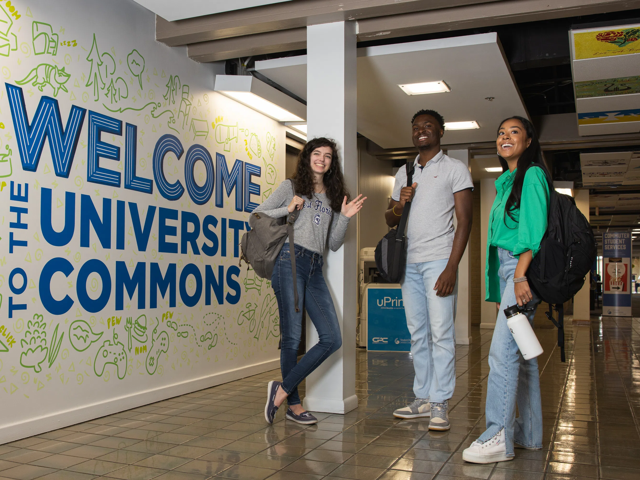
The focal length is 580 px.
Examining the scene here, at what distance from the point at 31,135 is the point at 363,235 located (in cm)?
582

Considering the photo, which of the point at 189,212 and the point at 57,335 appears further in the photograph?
the point at 189,212

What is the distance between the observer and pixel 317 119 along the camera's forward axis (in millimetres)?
3850

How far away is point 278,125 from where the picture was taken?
5.87m

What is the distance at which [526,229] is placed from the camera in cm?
249

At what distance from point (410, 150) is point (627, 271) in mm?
9047

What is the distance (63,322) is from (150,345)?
79 centimetres

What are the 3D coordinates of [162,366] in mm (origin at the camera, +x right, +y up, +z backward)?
(-1123, -900, -4078)

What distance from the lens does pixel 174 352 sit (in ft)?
13.8

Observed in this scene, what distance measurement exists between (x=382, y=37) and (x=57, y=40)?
7.11 ft

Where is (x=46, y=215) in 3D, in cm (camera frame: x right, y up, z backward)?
(-153, 14, -321)

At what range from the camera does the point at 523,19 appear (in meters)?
3.89

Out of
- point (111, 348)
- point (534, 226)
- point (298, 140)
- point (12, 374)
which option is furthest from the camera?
point (298, 140)

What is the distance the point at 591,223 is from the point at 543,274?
1864cm

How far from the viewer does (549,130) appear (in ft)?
24.7

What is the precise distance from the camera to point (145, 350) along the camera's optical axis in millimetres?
3926

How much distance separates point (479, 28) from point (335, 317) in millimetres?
2914

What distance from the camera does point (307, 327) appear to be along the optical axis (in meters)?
3.71

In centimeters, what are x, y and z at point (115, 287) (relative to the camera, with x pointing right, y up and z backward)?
(-131, -30, -367)

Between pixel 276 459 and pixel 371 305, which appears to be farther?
pixel 371 305

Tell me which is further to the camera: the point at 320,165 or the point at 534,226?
the point at 320,165

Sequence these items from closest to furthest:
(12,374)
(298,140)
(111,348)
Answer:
1. (12,374)
2. (111,348)
3. (298,140)

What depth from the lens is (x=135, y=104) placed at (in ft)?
12.9
